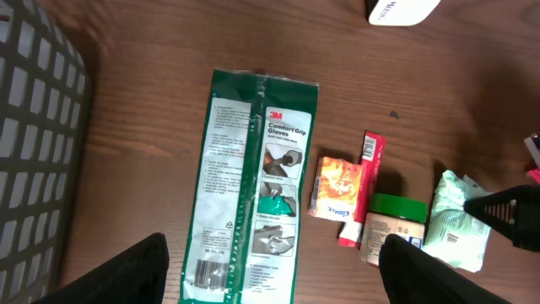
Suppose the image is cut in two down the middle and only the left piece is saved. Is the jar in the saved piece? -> No.
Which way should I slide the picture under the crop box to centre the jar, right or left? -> Left.
